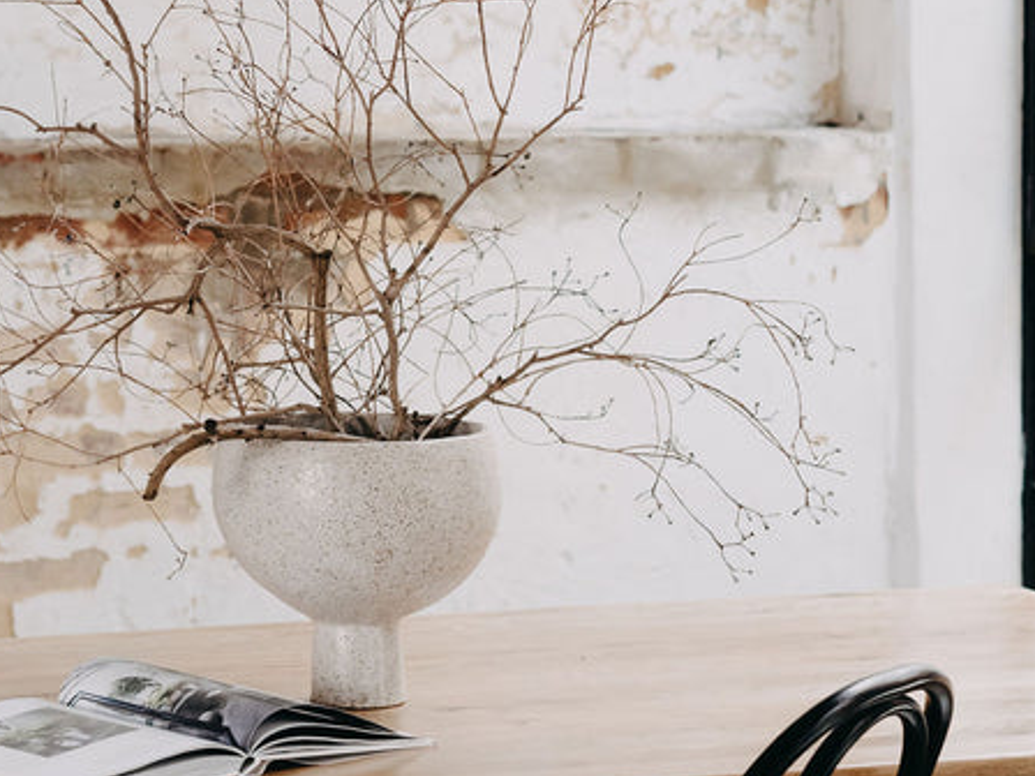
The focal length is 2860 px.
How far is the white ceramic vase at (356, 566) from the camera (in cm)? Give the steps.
Endpoints: (215, 515), (500, 515)
Actual size ≈ 27.2 cm
Apparent size = 500 - 215 = 285 px
Distance = focal length * actual size / apparent size = 2860 * 27.2 / 285 = 273.0 cm
